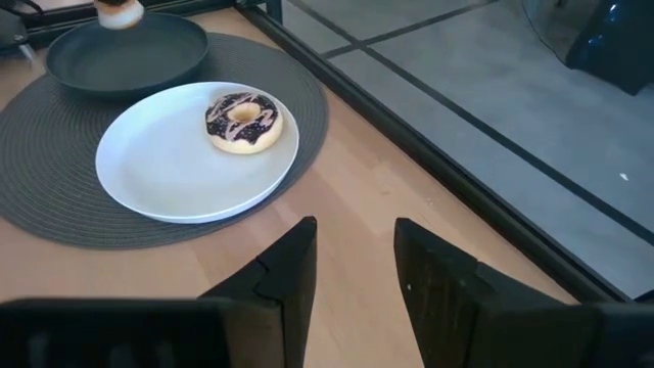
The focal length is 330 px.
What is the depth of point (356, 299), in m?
0.265
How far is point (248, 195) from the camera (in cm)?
30.2
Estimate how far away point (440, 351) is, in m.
0.075
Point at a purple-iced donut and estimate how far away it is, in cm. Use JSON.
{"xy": [243, 121], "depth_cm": 34.6}
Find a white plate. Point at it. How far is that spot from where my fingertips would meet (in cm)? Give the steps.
Where the fingertips would meet: at (361, 240), depth: about 10.9 cm
White plate: at (164, 175), depth: about 32.4 cm
Forward = object depth - fingertip depth = 32.4 - 10.9 = 21.5 cm
Right of the fingertips: about -17.3 cm
Down from the fingertips: about -2.7 cm
Straight-line distance = sqrt(forward^2 + right^2 + down^2) = sqrt(21.5^2 + (-17.3)^2 + (-2.7)^2) = 27.7 cm
